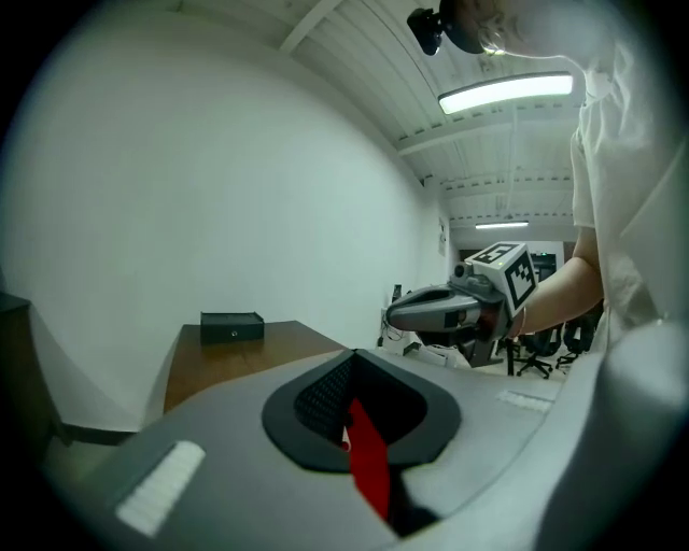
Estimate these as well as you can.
The spot at pixel 208,224 is at a depth of 22.0 inches.
The picture puts the spot at pixel 218,238 at a depth of 23.5 inches.
Along the camera's viewing axis, the spot at pixel 326,243 is 41.0 inches out.
